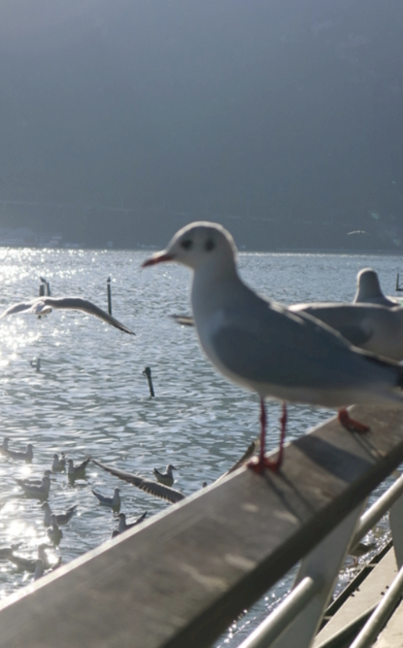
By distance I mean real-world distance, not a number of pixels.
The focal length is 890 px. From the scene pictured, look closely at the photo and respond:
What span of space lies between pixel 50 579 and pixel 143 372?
49.1 m

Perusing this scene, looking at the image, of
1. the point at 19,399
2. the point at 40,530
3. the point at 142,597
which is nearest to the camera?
the point at 142,597

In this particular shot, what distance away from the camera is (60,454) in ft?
97.5

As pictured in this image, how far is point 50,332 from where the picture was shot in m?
80.1

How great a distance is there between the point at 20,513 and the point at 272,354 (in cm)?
2253

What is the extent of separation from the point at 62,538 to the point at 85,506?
10.2 ft

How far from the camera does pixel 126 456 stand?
30674mm

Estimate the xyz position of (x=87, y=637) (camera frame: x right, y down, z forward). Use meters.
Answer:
(-0.15, 0.42, 1.18)

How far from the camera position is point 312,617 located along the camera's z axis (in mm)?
2214

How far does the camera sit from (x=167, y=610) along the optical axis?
4.20 ft

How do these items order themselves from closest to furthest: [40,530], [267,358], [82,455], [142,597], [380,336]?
[142,597] < [267,358] < [380,336] < [40,530] < [82,455]

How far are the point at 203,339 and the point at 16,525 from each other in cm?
2136

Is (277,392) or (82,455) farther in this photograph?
(82,455)

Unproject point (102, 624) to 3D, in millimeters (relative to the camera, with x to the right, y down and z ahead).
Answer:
(-138, 418, 1227)

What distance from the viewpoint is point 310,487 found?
2.06 metres

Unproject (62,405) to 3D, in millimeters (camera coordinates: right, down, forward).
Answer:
(-6441, 3797, 41352)

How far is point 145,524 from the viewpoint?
5.48 ft

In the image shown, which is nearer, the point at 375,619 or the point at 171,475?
the point at 375,619

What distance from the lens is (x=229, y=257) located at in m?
2.77

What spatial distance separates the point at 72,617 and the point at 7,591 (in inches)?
695

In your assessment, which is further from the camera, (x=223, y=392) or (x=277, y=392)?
(x=223, y=392)

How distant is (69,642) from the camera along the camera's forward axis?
1.17 meters

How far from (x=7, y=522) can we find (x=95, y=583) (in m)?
22.9
